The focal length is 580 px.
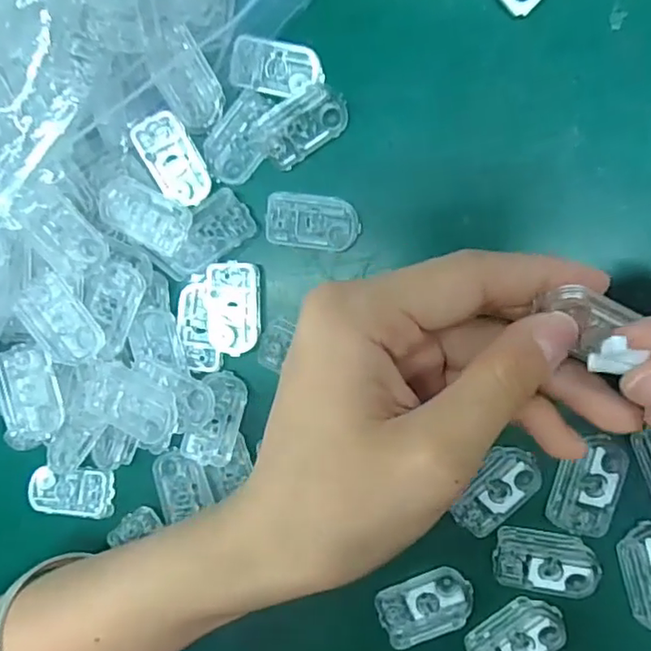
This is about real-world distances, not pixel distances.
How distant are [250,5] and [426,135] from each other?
85mm

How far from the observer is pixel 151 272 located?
23.8cm

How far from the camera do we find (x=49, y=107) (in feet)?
0.615

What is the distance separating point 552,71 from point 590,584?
0.627ft

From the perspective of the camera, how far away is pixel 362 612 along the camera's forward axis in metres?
0.248

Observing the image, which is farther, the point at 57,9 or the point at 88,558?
the point at 88,558

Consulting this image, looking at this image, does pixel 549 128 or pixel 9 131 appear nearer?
pixel 9 131

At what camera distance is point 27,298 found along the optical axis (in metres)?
0.224

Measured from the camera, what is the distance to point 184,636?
182 millimetres

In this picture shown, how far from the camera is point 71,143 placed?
210 millimetres

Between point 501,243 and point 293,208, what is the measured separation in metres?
0.083

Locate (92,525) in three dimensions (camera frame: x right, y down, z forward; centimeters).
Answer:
(-10.1, 8.7, 25.2)

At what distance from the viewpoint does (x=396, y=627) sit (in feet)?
0.753

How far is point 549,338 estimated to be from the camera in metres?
0.157

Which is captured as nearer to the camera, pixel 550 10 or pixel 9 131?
pixel 9 131

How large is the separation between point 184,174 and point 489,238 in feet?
0.407

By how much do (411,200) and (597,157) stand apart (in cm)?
6.9

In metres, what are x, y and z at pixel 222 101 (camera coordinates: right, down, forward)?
(-0.041, -0.089, 0.231)

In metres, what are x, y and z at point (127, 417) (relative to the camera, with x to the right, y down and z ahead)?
(-0.076, 0.036, 0.224)

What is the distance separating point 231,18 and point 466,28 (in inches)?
3.56

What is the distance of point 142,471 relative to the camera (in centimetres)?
24.9
